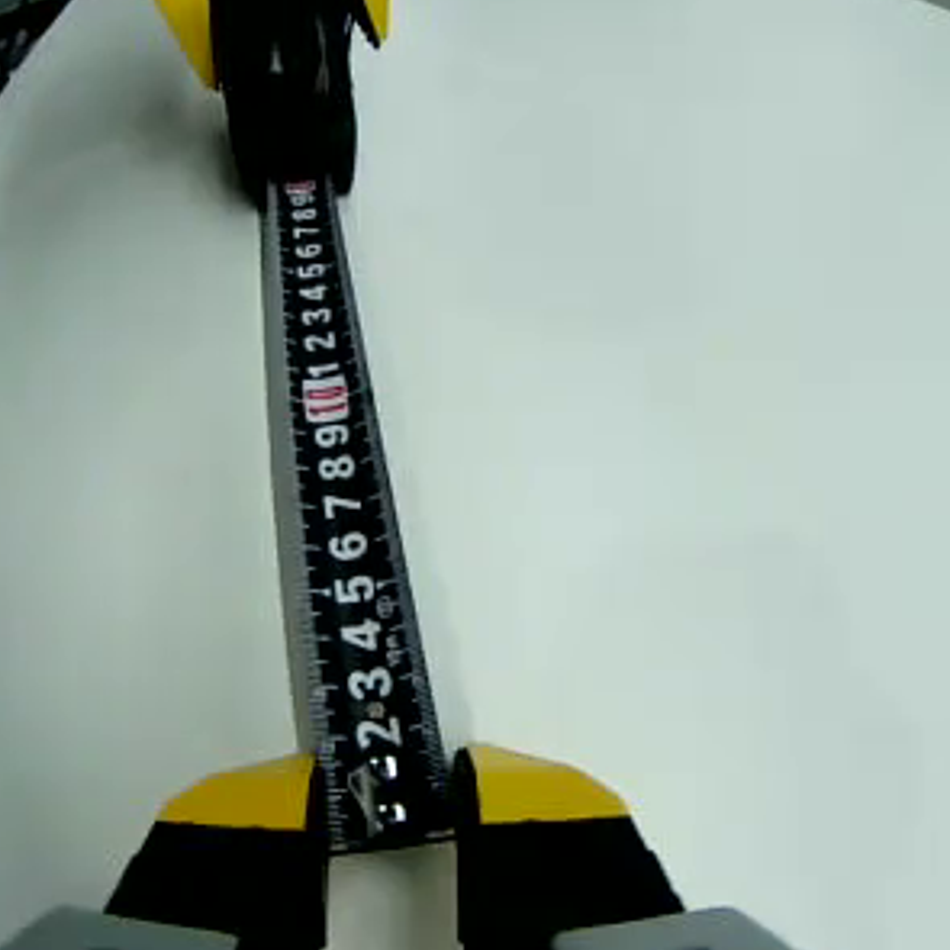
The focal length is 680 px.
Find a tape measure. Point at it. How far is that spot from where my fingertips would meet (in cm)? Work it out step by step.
Where the fingertips would meet: pixel (416, 745), depth ≈ 12.5 cm
Tape measure: pixel (355, 636), depth ≈ 12.8 cm
Ahead = object depth - fingertip depth = 12.8 - 12.5 = 0.3 cm
Right of the fingertips ≈ -1.2 cm
Down from the fingertips ≈ -2.3 cm
Total distance = sqrt(ahead^2 + right^2 + down^2) = sqrt(0.3^2 + (-1.2)^2 + (-2.3)^2) = 2.6 cm
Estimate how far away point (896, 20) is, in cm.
45.4
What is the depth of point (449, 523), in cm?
15.9
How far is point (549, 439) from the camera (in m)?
0.17
